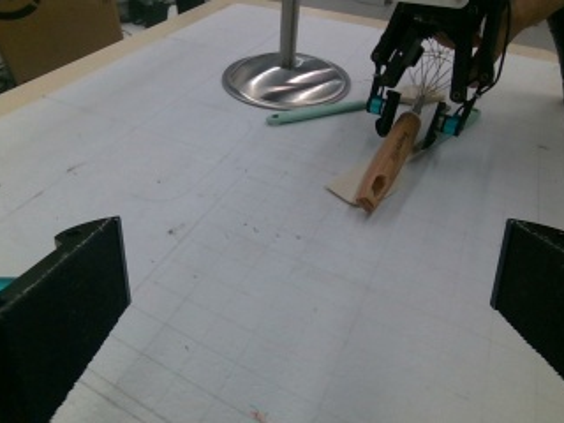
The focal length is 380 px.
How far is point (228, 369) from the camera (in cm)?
20.1
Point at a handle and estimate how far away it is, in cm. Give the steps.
Pixel: (392, 154)
Endpoints: (375, 153), (401, 168)
Size in the image = √((401 − 375)² + (168 − 153)²) = 30 px
Physical size ≈ 2.4 cm
Depth = focal length × physical size / size in the image = 380 × 2.4 / 30 = 30.4 cm
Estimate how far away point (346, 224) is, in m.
0.28
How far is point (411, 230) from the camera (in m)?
0.28
